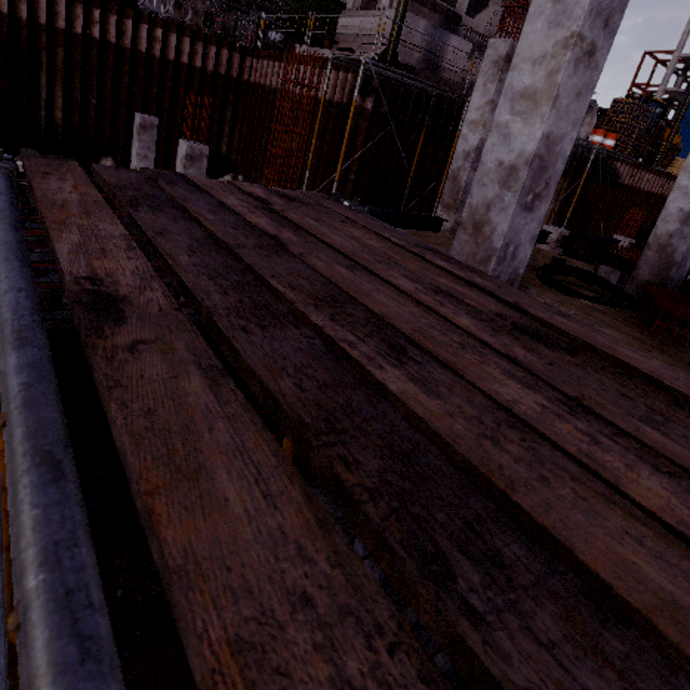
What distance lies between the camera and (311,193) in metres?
2.41

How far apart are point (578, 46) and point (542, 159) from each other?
989 mm

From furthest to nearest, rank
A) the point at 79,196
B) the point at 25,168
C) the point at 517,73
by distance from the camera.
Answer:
the point at 517,73 → the point at 25,168 → the point at 79,196

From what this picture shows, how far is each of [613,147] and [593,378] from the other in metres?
28.0

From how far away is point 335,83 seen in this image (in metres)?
14.4

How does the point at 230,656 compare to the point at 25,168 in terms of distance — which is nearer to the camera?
the point at 230,656

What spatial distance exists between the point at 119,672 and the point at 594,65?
5398mm

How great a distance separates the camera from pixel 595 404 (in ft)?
3.05

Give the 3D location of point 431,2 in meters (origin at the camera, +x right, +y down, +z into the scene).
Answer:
(3.38, -13.37, 17.19)

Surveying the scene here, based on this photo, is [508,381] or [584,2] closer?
[508,381]

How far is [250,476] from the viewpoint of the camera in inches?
22.5

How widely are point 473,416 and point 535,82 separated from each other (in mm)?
4600

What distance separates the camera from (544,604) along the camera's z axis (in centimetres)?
49

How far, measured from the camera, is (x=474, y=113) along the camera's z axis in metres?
10.6

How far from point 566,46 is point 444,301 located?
4.05 metres

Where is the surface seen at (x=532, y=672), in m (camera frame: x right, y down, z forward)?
(0.16, 0.27, 0.42)

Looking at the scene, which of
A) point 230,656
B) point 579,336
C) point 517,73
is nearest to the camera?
point 230,656

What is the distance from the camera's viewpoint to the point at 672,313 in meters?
5.88

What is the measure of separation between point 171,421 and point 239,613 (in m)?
0.27

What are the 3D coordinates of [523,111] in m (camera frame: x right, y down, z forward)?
(1.73, -2.26, 4.35)

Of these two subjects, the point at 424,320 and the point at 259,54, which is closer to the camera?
the point at 424,320

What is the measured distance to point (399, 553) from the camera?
1.65 feet

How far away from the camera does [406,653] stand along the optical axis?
17.1 inches
